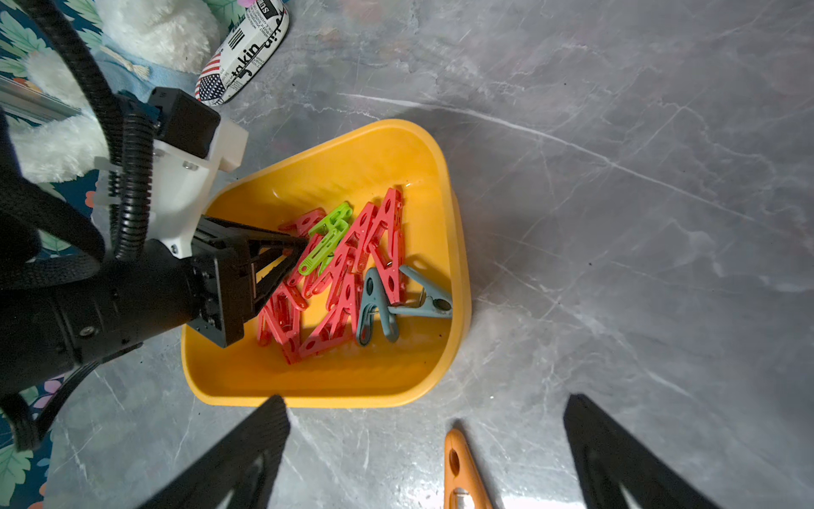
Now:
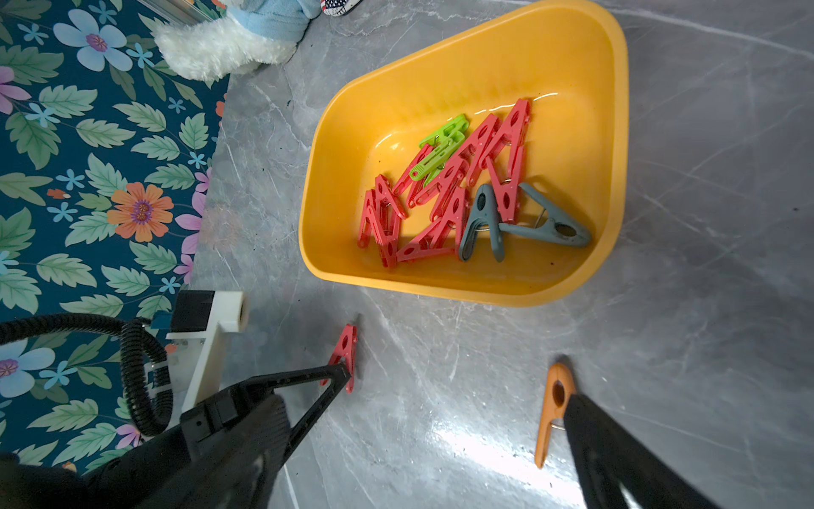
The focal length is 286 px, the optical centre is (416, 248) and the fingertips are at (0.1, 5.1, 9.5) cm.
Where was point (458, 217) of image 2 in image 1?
[352, 304]
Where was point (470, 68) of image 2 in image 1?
[340, 167]
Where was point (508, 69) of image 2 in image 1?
[374, 165]
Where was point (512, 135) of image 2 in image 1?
[388, 221]
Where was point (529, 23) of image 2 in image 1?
[376, 136]
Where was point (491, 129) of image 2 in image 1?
[370, 216]
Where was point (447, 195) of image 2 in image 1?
[339, 283]
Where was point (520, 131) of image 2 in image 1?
[394, 216]
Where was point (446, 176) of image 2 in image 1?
[336, 264]
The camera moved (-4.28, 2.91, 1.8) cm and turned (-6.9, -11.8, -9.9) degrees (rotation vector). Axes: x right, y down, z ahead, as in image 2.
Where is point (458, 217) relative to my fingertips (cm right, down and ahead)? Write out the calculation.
Match in image 1: (352, 304)
Lens distortion: small
Without the rotation = (352, 304) rotated by (6.9, 11.8, 9.9) degrees = (407, 262)
Disparity in x = 407 − 458 = -51 px
Pixels from centre = 407 − 416 = -9 px
Depth = (focal length × move right − pixels from centre × move ahead) / disparity = (286 × (-4.28) − (-9) × 1.8) / (-51) = (-1224.08 − (-16.2)) / (-51) = -1207.88 / (-51) = 23.7 cm
Right of the camera ≈ 3.4 cm
Down from the camera ≈ -2.3 cm
Offset = (right, down, depth) − fingertips = (3.4, -2.3, 23.7) − (0.1, 5.1, 9.5) = (3.3, -7.4, 14.2) cm
Would closing now pinch that exact spot? no
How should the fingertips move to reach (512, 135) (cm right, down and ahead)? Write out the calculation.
Match in image 1: (388, 221)
Lens distortion: small
Without the rotation = (388, 221) rotated by (6.9, 11.8, 9.9) degrees = (455, 186)
Disparity in x = 455 − 512 = -57 px
Pixels from centre = 455 − 416 = 39 px
Depth = (focal length × move right − pixels from centre × move ahead) / disparity = (286 × (-4.28) − 39 × 1.8) / (-57) = (-1224.08 − 70.2) / (-57) = -1294.28 / (-57) = 22.7 cm
Right of the camera ≈ 7.5 cm
Down from the camera ≈ -8.3 cm
Offset = (right, down, depth) − fingertips = (7.5, -8.3, 22.7) − (0.1, 5.1, 9.5) = (7.4, -13.4, 13.2) cm
Would closing now pinch that exact spot? no
